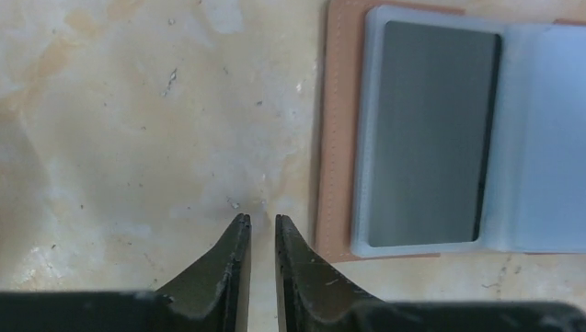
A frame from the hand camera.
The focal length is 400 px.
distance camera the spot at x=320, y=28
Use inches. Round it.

6 inches

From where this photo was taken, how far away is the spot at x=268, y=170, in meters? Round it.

0.16 meters

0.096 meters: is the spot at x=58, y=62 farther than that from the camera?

yes

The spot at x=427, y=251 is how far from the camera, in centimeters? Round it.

17 centimeters

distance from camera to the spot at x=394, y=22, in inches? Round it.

6 inches

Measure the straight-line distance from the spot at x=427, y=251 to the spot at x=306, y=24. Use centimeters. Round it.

10 centimeters

